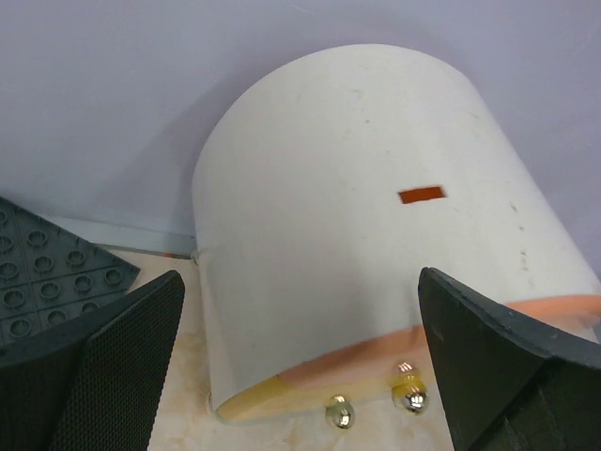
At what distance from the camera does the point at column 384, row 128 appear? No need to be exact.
Looks like 20 centimetres.
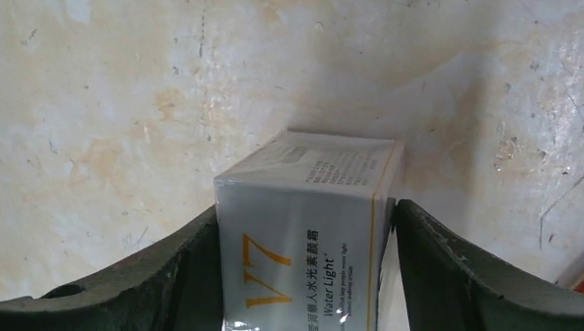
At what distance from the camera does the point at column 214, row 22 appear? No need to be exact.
Looks like 16 centimetres.
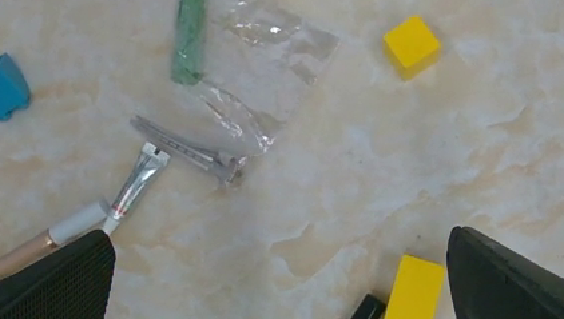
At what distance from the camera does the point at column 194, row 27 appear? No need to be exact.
Looks like 38 centimetres.
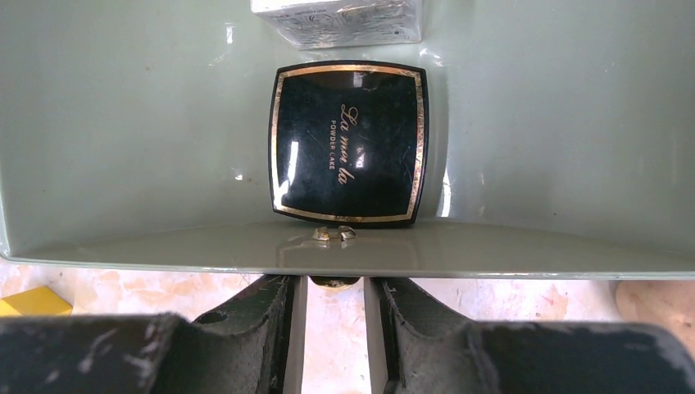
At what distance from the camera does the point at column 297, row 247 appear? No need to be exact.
Looks like 12 centimetres.
